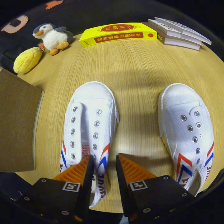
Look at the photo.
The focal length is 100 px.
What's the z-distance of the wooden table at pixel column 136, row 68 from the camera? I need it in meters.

0.204m

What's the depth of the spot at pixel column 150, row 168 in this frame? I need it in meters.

0.135m

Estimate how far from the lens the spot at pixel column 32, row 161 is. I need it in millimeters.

175mm

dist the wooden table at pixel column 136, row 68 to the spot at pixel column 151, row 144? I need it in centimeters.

17.8cm

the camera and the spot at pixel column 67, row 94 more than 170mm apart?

yes

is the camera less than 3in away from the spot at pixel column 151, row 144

no

